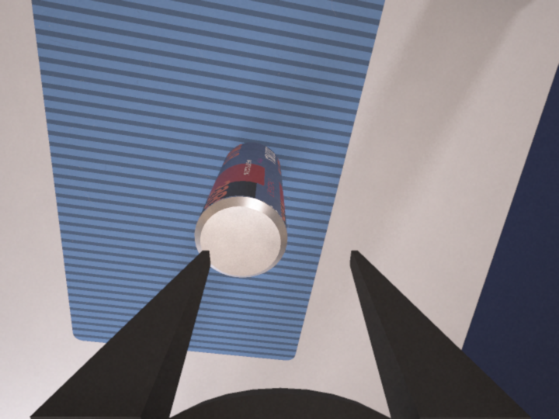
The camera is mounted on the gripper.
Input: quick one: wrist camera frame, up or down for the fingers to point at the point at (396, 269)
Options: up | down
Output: down
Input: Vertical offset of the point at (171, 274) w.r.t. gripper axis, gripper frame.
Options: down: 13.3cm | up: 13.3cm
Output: down: 13.3cm
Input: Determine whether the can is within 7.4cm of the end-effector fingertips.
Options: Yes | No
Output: Yes
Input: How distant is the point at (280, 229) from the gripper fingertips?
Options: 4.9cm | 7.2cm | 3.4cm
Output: 3.4cm
